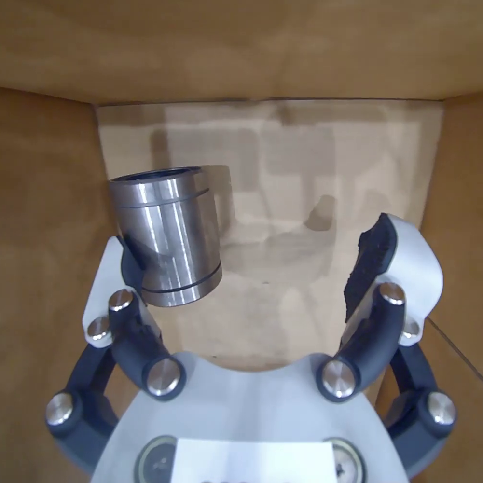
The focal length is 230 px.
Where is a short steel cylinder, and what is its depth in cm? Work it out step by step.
Pixel: (165, 237)
Endpoints: (133, 245), (218, 224)
Size in the image = sqrt((218 - 133)^2 + (245 - 224)^2) = 88 px
Physical size: about 4.1 cm
Distance from the camera = focal length * physical size / size in the image = 230 * 4.1 / 88 = 10.7 cm
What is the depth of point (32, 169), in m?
0.108
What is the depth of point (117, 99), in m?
0.127
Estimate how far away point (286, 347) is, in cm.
19.6
